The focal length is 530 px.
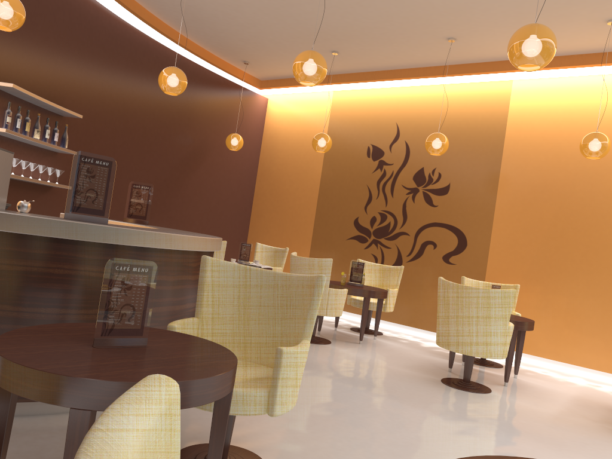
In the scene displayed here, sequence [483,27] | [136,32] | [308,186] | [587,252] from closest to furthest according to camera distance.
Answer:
1. [483,27]
2. [587,252]
3. [136,32]
4. [308,186]

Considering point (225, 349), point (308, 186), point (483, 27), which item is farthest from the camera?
point (308, 186)

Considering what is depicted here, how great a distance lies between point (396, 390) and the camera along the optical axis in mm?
4618

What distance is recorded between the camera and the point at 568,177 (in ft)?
23.0

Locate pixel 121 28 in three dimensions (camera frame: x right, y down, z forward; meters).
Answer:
(-2.52, -2.74, 7.23)

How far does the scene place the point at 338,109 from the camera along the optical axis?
9310 mm

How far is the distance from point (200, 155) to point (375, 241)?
3293 mm

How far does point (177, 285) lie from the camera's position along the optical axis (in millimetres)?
3573

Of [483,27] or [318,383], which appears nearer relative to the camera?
[318,383]

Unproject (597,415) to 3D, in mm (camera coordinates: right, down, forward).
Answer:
(2634, 1678, 4791)

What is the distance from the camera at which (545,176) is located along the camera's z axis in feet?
23.6

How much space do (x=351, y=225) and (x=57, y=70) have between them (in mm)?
4903

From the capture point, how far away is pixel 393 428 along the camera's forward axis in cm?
360

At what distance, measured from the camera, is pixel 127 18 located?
738 centimetres

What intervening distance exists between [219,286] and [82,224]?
0.83 meters

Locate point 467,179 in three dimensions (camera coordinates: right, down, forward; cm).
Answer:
(238, -74, 782)

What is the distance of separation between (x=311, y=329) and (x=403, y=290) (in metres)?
5.72

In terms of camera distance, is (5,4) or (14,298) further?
(5,4)

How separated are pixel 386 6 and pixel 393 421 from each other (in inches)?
182

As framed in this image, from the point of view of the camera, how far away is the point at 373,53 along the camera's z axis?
25.2 feet

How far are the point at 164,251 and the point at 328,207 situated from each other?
5.98m

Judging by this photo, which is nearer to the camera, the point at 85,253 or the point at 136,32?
the point at 85,253

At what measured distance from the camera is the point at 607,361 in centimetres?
655
